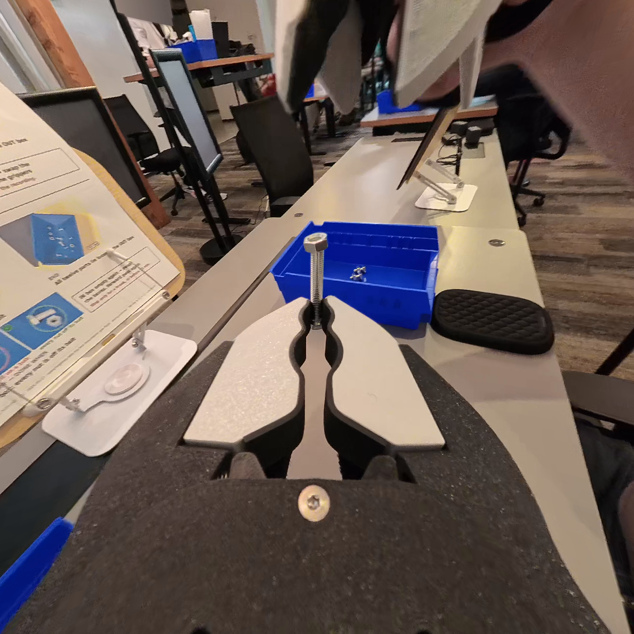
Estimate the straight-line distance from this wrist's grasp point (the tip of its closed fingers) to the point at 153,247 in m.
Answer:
0.397

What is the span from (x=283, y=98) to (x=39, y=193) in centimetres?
40.1

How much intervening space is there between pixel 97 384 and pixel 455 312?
65.4 centimetres

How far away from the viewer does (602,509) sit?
14.31 inches

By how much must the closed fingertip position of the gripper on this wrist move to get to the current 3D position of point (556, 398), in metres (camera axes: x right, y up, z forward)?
(0.330, -0.121, 0.222)

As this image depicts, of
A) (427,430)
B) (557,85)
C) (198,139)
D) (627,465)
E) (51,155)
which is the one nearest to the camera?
(427,430)

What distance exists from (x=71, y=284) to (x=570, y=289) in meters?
2.044

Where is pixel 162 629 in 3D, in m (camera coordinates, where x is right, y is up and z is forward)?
(-0.021, -0.043, 0.036)

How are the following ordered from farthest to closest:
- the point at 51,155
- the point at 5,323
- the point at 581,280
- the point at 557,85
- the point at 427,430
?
the point at 581,280 > the point at 51,155 > the point at 5,323 > the point at 557,85 > the point at 427,430

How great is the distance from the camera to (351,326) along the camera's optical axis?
4.13 inches

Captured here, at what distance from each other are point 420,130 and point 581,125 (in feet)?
6.330

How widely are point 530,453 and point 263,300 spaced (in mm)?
515

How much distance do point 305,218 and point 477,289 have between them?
0.642 m

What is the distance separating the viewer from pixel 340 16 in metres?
0.097

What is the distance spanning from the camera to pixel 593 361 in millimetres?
1146

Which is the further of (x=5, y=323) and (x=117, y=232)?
(x=117, y=232)

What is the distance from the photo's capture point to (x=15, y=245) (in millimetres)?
299

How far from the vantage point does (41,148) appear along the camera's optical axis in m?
0.327

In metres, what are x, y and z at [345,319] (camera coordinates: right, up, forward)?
(0.012, -0.001, 0.108)

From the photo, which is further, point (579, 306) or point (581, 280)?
point (581, 280)

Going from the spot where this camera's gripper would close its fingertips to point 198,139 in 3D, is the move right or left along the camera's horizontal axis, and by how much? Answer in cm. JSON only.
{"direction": "left", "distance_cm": 37.9}

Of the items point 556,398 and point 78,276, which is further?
point 556,398

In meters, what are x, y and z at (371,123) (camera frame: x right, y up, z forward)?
(0.344, 1.227, 1.683)

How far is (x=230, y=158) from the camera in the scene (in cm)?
466.6

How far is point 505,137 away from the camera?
1647 mm

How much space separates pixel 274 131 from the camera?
1.385 metres

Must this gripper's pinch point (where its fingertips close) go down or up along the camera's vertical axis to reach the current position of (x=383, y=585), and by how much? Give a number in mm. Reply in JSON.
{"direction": "down", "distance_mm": 49}
